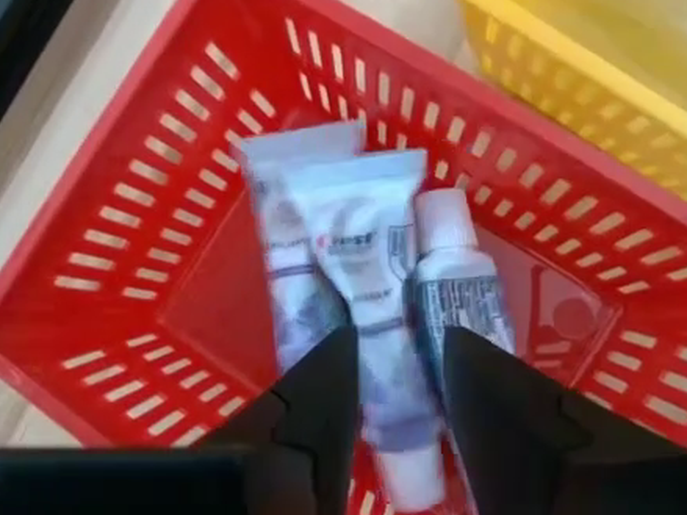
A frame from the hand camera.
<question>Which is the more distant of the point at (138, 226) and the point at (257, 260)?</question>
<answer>point at (257, 260)</answer>
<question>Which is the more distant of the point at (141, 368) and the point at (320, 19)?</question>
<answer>point at (141, 368)</answer>
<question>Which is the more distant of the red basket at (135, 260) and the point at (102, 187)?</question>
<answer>red basket at (135, 260)</answer>
